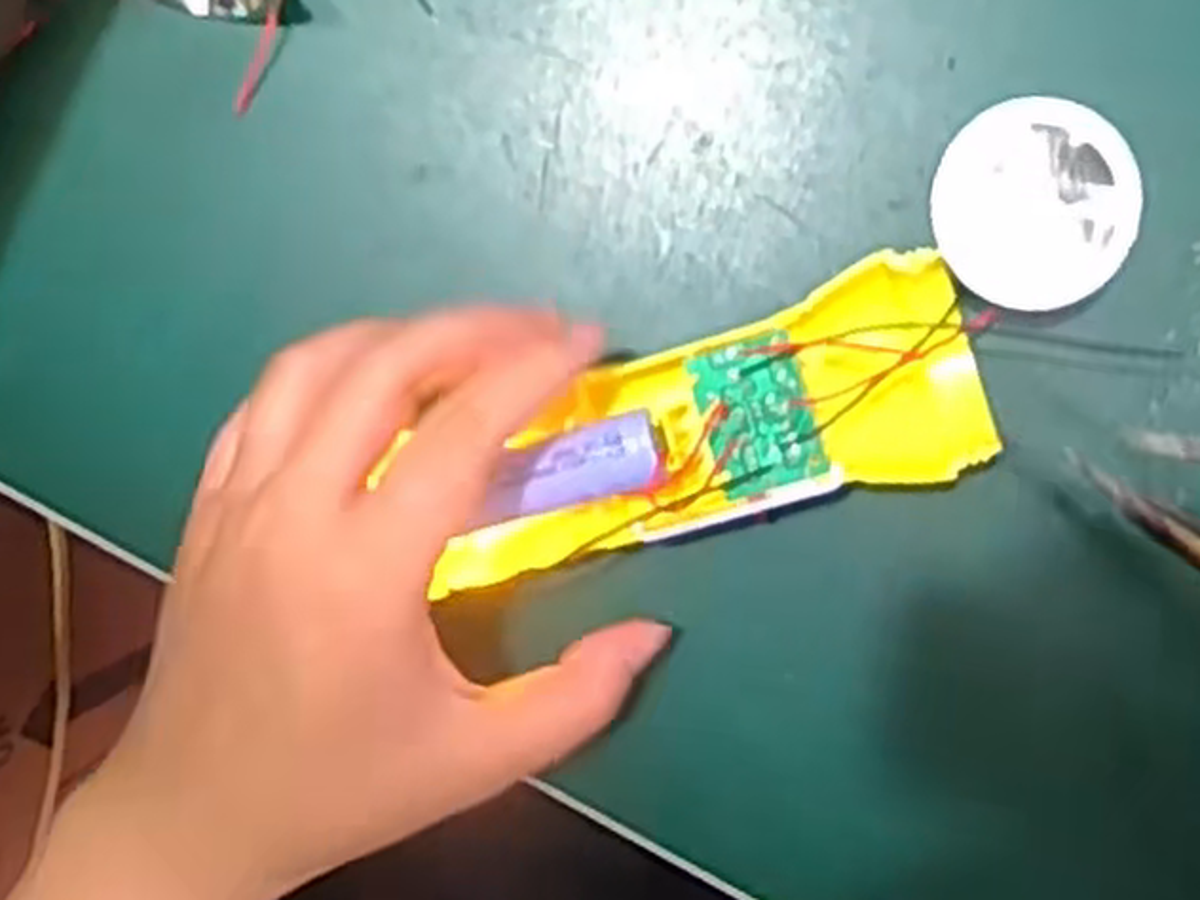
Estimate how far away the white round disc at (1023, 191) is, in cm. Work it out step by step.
Edges: (1035, 95), (1035, 313)
True span ≈ 5.1 cm
Span in pixels = 313 − 95 = 218 px
Focal length ≈ 1400 px
Depth = focal length × true span ÷ span in pixels = 1400 × 5.1 ÷ 218 = 32.8 cm
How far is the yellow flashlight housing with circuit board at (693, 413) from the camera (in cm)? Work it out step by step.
Edges: (434, 568), (1000, 436)
True span ≈ 13.8 cm
Span in pixels = √((1000 − 434)² + (568 − 436)²) = 581 px
Depth = focal length × true span ÷ span in pixels = 1400 × 13.8 ÷ 581 = 33.3 cm
